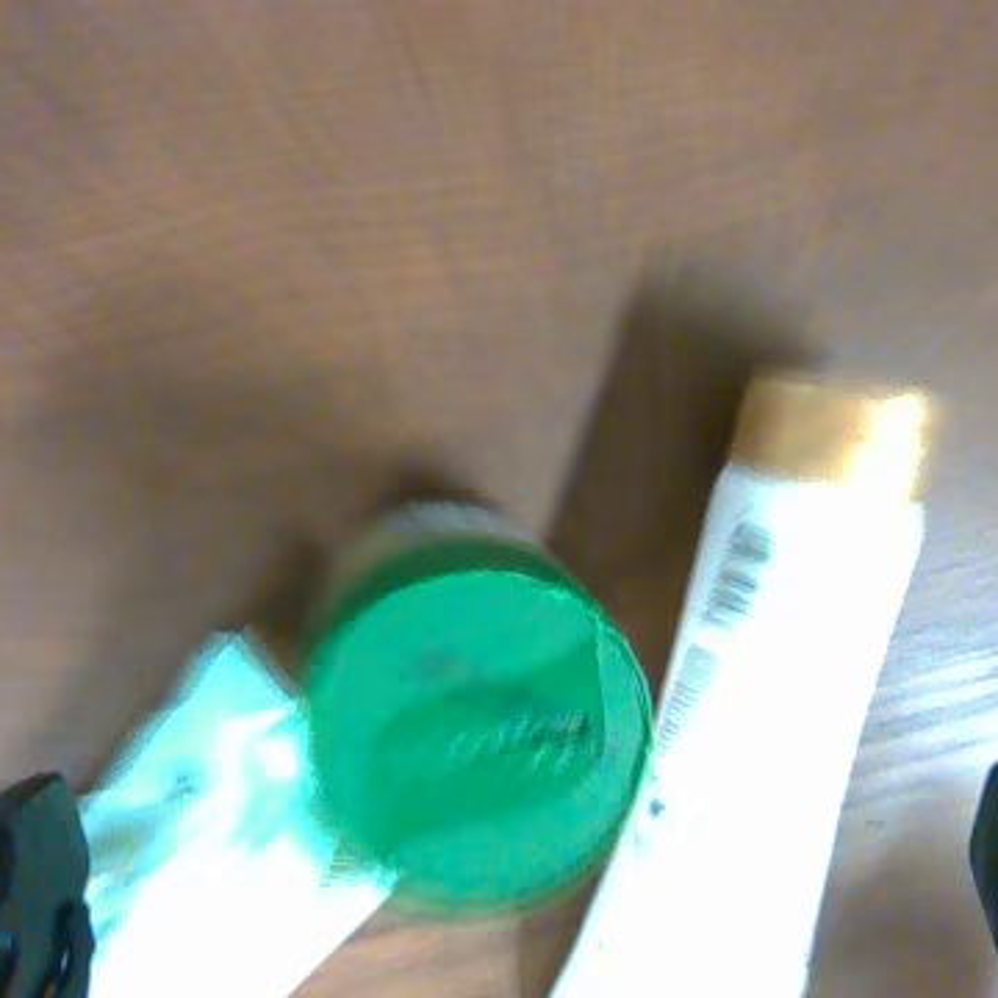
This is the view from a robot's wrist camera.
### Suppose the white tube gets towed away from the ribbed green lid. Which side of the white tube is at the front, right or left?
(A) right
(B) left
A

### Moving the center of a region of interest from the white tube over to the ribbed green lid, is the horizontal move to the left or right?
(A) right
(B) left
B

